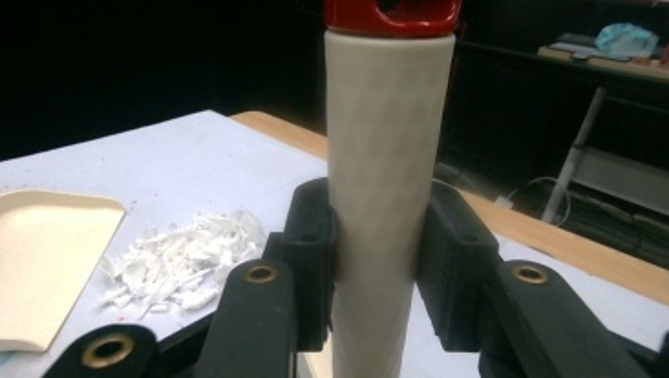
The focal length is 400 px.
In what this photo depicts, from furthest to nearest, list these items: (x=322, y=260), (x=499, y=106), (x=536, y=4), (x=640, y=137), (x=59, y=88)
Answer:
1. (x=499, y=106)
2. (x=536, y=4)
3. (x=640, y=137)
4. (x=59, y=88)
5. (x=322, y=260)

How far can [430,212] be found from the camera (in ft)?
0.286

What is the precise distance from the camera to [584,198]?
1.769 meters

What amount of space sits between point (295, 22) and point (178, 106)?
51.0 centimetres

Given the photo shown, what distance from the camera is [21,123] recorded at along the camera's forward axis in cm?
102.5

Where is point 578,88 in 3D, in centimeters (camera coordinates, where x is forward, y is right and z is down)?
(143.7, 89.1, -36.7)

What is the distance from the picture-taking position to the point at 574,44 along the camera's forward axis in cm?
115.5

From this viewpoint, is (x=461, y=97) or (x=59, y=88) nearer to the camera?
(x=59, y=88)

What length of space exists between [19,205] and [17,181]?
0.337 feet

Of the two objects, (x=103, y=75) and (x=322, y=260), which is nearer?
(x=322, y=260)

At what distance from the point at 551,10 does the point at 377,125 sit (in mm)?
1821

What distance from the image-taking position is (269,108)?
5.239 ft

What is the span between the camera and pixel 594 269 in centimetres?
40.0

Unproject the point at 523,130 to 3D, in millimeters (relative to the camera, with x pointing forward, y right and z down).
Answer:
(1684, 807, -249)

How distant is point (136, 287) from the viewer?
31.9 centimetres

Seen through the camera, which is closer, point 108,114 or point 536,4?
point 108,114

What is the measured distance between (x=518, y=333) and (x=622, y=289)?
381 millimetres

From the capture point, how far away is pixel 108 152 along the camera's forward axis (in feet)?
1.716

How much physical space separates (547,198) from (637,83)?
84.2cm

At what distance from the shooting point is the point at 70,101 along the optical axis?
109.8 centimetres

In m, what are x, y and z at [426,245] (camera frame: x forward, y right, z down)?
(0.089, 0.021, 0.013)

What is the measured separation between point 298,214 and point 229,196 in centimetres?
38.0

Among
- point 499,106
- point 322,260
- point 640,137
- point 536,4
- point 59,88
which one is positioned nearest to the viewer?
point 322,260
